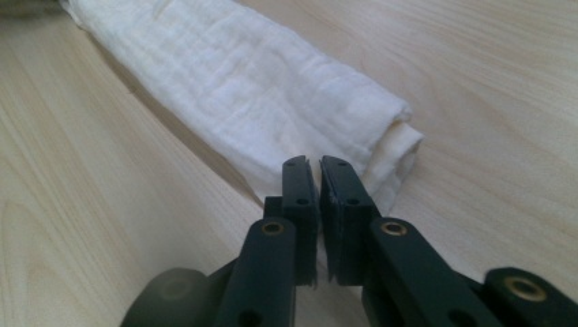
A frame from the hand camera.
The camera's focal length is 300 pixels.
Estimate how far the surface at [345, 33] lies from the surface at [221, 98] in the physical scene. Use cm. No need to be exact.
8 cm.
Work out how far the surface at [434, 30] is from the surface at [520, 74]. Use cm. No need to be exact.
5 cm.
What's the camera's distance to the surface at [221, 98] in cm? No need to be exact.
14 cm.
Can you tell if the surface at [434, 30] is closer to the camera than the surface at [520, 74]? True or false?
False.
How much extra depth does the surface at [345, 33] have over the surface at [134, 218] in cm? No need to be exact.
4 cm.
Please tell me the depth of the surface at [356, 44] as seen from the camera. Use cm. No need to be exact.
16 cm.
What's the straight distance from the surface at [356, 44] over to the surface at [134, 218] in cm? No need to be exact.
14 cm.
